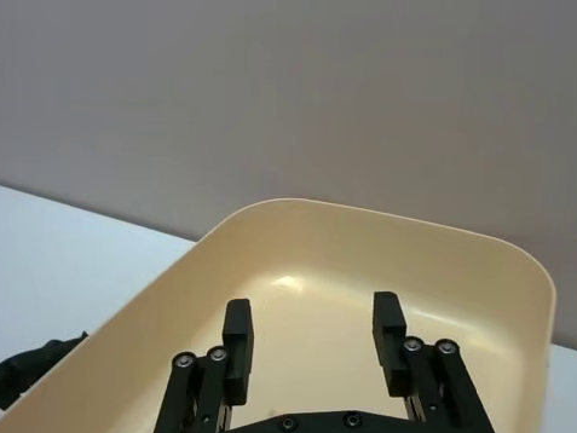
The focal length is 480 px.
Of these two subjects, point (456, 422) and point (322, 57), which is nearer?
point (456, 422)

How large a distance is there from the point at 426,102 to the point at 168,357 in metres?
0.253

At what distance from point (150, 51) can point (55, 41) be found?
122 mm

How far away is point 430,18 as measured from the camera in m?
0.263

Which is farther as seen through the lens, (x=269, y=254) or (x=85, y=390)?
(x=269, y=254)

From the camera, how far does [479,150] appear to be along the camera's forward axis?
0.958 ft

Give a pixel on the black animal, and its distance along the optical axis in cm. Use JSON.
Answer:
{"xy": [18, 371], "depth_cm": 32.8}

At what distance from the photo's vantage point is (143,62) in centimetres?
40.2

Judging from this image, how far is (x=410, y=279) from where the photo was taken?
36.6cm

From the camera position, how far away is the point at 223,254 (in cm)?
38.7

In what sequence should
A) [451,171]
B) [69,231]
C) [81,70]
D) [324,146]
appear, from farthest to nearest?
[69,231]
[81,70]
[324,146]
[451,171]

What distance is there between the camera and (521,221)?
30.5cm

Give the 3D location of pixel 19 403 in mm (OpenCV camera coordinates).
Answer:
(-145, 101, 260)

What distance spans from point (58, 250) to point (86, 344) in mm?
280

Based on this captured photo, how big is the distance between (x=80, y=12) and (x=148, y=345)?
0.284 metres

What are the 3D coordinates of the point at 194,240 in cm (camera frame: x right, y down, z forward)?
(-10.1, 2.5, 51.5)

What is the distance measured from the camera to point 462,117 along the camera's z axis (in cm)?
28.6

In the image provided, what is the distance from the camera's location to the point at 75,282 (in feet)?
1.601
